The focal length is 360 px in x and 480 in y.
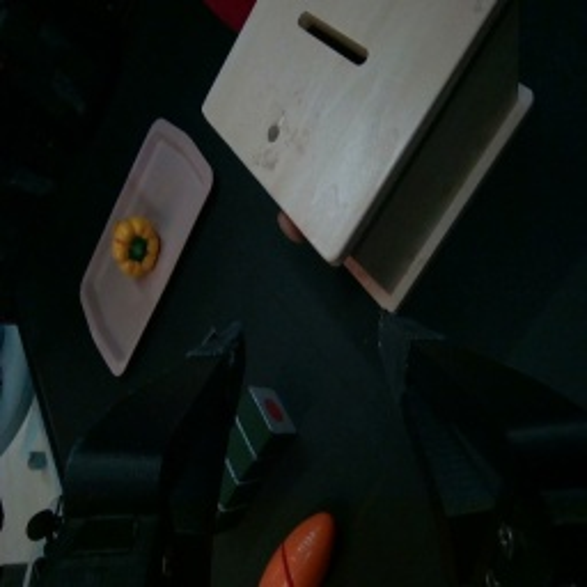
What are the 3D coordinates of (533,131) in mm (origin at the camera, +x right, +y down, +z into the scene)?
(149, -75, 223)

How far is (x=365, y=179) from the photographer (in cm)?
16.8

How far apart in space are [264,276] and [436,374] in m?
0.228

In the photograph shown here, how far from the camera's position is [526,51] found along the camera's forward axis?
0.771 ft

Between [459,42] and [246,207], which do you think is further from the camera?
[246,207]

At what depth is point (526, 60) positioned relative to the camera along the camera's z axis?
0.234 m

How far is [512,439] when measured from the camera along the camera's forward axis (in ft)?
0.236

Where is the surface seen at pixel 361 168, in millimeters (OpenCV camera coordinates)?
(31, -44, 170)

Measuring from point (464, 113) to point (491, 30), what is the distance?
0.101 ft

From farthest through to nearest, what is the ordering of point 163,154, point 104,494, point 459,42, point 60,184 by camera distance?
point 60,184, point 163,154, point 459,42, point 104,494

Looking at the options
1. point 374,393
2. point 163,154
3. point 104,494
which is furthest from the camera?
point 163,154

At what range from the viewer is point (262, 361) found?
0.301m

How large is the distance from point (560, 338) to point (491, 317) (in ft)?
0.114

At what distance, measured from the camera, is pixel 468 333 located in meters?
0.221

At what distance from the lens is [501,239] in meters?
0.222

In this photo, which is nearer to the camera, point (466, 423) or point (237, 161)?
point (466, 423)

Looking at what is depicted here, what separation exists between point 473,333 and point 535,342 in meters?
0.032

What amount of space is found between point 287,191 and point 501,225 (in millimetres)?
137

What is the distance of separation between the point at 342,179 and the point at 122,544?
14.3 centimetres

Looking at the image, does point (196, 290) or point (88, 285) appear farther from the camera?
point (88, 285)

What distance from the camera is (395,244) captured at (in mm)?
213

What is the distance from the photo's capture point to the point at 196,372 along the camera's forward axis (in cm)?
10.2

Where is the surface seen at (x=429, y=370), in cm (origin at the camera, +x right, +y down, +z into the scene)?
(3.9, 1.7, 10.4)
